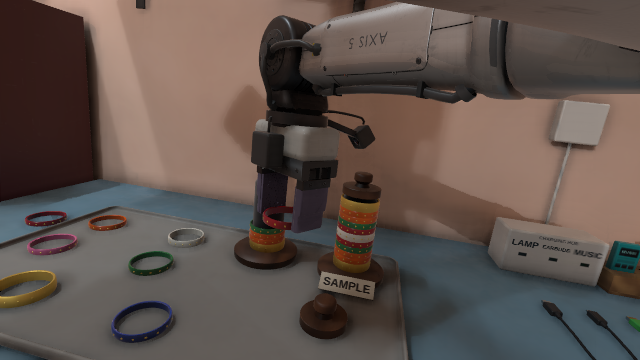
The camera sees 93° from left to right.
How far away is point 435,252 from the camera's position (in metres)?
0.632

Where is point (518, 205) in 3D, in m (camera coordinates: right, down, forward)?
(0.437, 0.056, 0.673)

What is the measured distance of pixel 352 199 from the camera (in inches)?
17.78

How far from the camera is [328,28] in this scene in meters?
0.258

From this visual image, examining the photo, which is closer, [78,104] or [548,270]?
[548,270]

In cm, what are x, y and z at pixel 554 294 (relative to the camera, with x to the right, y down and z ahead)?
(39.8, 19.4, 51.9)

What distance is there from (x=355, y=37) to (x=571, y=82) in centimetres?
14.9

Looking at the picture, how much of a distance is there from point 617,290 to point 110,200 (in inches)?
40.95

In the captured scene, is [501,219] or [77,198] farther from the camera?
[77,198]

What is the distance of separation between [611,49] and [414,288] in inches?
17.30

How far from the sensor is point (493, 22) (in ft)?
0.488

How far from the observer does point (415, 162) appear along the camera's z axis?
0.697m

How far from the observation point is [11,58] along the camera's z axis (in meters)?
0.637

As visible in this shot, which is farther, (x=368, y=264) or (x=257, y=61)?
(x=257, y=61)

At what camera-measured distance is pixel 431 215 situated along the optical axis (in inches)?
28.11

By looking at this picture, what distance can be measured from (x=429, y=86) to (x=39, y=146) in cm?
89.0

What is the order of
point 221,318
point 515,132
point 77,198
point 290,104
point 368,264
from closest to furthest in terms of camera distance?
1. point 290,104
2. point 221,318
3. point 368,264
4. point 515,132
5. point 77,198

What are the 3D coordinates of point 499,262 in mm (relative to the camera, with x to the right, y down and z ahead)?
(346, 159, 590)

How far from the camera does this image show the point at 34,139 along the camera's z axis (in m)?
0.703

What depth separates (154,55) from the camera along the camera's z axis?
768 mm

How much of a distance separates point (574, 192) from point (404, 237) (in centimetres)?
36.4

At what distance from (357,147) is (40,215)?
62.9cm

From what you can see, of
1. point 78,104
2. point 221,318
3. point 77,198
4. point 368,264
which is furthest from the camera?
point 78,104
